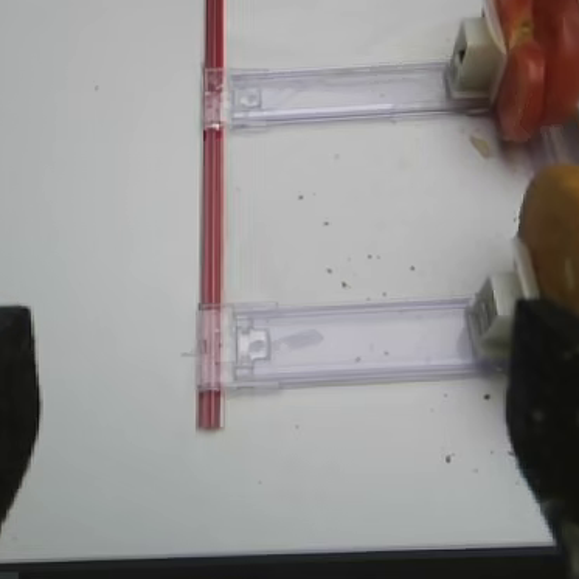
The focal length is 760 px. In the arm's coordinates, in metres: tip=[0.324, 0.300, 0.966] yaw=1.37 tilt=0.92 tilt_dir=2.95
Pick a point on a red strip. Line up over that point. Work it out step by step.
Red strip: pixel (213, 157)
Going straight down, the gripper lands at: (275, 528)
Error right in the picture ≈ -0.030 m
Error up in the picture ≈ 0.176 m
Picture right, in the arm's axes = (cos(yaw), sin(yaw)) = (cos(1.37), sin(1.37)) = (0.199, 0.980)
Picture up, in the arm's axes = (-sin(yaw), cos(yaw)) = (-0.980, 0.199)
Move = error right × picture right + error up × picture up = -0.030 × (0.199, 0.980) + 0.176 × (-0.980, 0.199) = (-0.178, 0.006) m
Goal = tip + move = (0.324, 0.300) + (-0.178, 0.006) = (0.146, 0.306) m
Distance to move = √((-0.178)² + 0.006²) = 0.178 m
Lined up before moving (within 0.02 m)? 0.178 ≥ 0.02, so no
